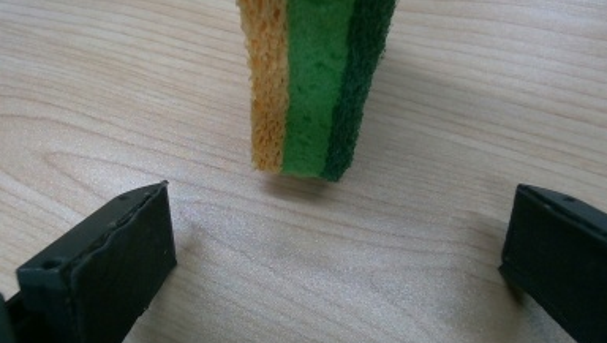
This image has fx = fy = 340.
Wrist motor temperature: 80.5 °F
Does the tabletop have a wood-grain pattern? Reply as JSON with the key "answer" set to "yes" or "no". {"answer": "yes"}
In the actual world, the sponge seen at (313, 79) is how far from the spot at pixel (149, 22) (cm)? 10.5
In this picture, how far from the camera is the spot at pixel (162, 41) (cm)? 13.6
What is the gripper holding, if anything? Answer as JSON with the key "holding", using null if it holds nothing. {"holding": null}
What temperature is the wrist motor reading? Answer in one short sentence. The wrist motor reads 80.5 °F.
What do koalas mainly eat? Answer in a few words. Eucalyptus leaves
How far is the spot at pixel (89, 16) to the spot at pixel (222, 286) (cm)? 12.7
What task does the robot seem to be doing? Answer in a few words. Probably picking up a sponge
